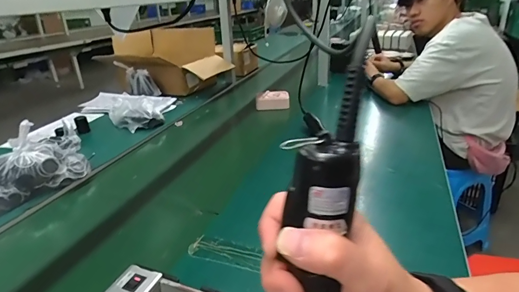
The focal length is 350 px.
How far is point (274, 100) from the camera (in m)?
1.361
